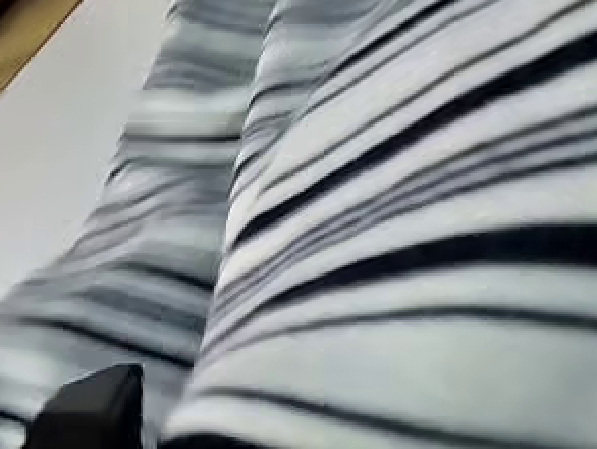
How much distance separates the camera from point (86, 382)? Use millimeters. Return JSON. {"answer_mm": 80}
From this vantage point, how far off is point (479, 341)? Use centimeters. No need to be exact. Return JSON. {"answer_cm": 8}
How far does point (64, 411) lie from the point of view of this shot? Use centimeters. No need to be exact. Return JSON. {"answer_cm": 7}
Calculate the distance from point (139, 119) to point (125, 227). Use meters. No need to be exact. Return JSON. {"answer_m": 0.08}
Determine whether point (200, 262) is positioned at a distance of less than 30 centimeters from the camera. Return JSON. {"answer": true}
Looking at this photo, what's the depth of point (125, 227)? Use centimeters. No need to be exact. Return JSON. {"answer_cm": 20}
